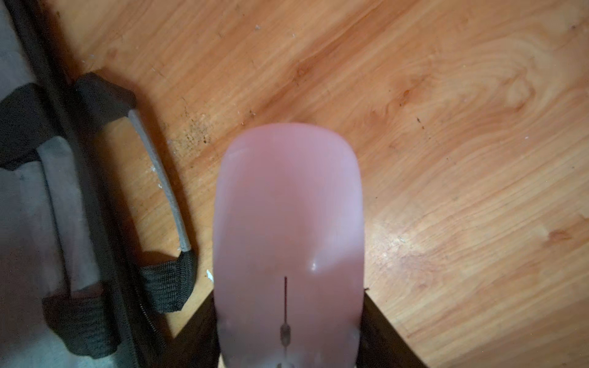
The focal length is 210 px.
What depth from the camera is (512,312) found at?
0.133 metres

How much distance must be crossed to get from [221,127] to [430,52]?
14.8 cm

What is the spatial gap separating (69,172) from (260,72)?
174 millimetres

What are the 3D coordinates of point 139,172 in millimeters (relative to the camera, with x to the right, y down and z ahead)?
(-125, -8, 170)

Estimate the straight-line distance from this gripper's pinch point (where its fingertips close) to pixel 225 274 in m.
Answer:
0.042

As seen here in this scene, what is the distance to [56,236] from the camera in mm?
171

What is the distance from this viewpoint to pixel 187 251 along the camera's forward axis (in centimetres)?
16.5

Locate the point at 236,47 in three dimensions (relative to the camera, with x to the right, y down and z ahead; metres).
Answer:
(-0.040, -0.092, 0.151)

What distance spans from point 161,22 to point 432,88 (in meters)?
0.202

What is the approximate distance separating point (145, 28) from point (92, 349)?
24.2 cm

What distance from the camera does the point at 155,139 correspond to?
0.167m

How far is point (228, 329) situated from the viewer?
0.068m

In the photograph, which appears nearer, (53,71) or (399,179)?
(399,179)

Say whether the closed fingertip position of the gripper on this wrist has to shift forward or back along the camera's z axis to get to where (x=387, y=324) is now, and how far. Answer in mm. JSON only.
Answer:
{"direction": "back", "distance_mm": 24}

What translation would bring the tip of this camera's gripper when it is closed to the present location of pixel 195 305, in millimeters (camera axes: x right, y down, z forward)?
(-79, 44, 75)

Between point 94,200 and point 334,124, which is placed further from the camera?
point 94,200

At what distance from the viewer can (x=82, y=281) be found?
0.167 meters

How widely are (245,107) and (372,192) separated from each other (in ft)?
0.353

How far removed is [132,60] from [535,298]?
1.073ft

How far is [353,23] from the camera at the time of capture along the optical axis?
0.137 metres

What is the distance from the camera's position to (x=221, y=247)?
6.9 cm

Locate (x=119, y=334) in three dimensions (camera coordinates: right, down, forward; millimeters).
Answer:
(-140, 116, 168)

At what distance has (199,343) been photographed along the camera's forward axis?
0.222ft

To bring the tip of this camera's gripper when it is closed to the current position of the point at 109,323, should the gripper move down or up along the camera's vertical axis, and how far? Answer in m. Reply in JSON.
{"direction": "down", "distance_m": 0.055}
